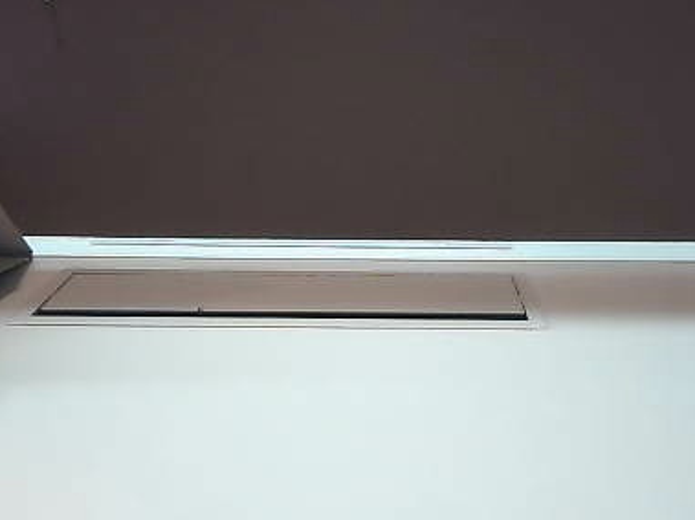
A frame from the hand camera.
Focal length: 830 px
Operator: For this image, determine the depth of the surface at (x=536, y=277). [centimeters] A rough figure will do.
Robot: About 71 cm from the camera.
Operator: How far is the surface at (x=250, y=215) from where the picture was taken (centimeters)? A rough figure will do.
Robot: Looks like 74 cm.
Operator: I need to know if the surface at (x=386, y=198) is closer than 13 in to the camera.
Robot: Nope.
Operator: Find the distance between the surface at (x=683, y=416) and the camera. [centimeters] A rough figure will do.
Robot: It's about 48 cm away.
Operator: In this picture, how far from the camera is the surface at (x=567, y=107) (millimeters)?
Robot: Maybe 693 mm.
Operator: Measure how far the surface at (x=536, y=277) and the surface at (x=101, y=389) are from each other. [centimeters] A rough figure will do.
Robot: About 37 cm.
